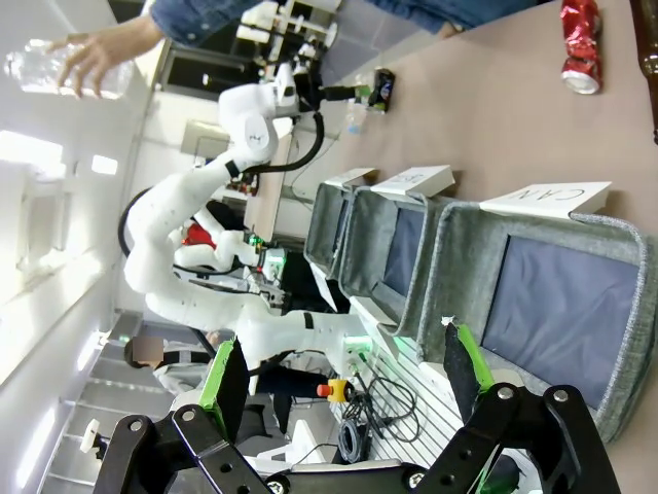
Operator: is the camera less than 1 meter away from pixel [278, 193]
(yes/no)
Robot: no
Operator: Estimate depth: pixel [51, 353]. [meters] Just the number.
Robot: 2.61
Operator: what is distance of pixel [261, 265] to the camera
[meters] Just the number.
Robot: 2.22
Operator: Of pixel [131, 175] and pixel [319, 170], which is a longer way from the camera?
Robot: pixel [131, 175]
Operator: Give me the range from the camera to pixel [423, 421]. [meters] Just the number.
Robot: 0.77
